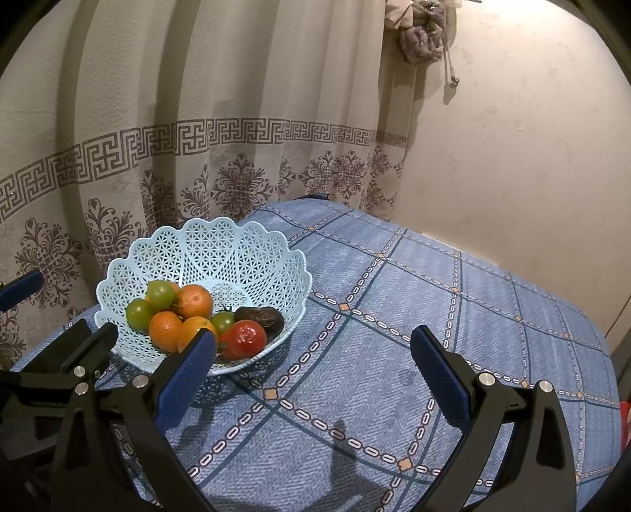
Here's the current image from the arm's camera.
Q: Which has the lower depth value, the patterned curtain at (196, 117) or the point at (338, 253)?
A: the patterned curtain at (196, 117)
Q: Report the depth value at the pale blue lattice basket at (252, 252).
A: 11.4 inches
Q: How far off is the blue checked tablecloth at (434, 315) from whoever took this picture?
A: 10.6 inches
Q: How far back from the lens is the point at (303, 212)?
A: 18.1 inches
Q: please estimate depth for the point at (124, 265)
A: 8.3 inches
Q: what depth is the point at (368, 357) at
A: 8.5 inches
